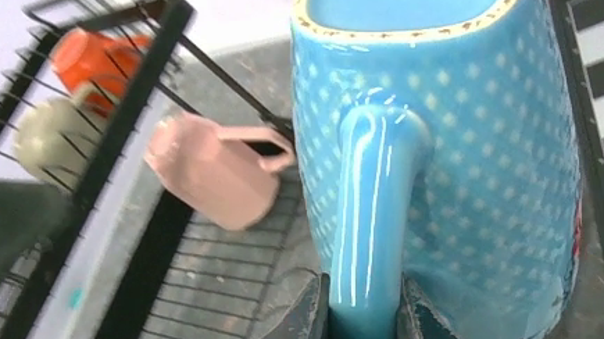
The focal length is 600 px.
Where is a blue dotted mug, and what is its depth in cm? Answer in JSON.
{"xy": [436, 145], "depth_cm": 12.1}
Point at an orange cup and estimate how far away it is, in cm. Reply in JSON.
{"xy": [93, 57], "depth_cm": 43.8}
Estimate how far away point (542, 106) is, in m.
0.127
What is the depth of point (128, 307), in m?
0.608
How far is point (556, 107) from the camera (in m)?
0.132
